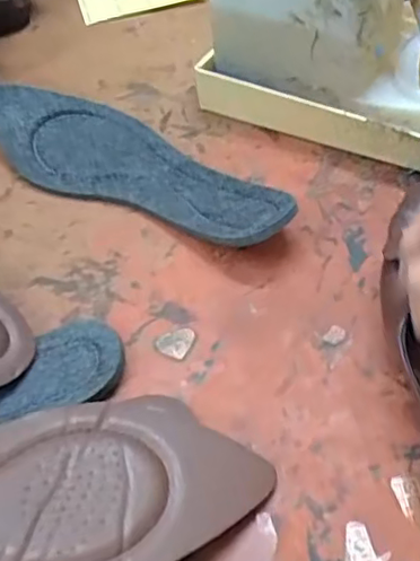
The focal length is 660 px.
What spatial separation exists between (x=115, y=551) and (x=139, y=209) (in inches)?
8.58

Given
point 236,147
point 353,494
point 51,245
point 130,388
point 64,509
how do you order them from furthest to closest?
point 236,147, point 51,245, point 130,388, point 353,494, point 64,509

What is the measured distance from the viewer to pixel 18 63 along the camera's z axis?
557mm

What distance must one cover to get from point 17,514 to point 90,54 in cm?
39.4

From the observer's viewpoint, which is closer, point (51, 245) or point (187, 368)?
point (187, 368)

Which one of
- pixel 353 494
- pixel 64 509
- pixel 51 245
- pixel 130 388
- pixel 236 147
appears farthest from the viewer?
pixel 236 147

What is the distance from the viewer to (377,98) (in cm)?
43.4

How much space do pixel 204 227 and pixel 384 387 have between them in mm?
141

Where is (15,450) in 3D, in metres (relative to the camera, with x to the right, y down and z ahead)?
(-0.079, 0.069, 0.298)

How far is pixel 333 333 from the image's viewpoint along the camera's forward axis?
36.9 centimetres

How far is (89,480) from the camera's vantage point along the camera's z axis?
0.966ft

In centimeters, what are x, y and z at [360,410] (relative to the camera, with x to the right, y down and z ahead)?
(7.8, 6.5, 33.9)

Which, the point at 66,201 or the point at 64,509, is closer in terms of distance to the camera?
the point at 64,509

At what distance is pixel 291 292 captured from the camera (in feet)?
1.27

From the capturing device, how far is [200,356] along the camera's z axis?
1.216ft

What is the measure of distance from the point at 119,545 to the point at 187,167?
0.827ft

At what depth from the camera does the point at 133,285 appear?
404 mm

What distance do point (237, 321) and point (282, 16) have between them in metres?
0.20

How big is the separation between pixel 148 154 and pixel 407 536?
0.29 metres

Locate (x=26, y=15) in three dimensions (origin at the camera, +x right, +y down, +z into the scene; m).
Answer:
(-0.164, -0.242, 0.599)

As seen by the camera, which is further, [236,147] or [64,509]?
[236,147]

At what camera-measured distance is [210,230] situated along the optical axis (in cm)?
39.7

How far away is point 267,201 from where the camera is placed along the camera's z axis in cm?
40.0
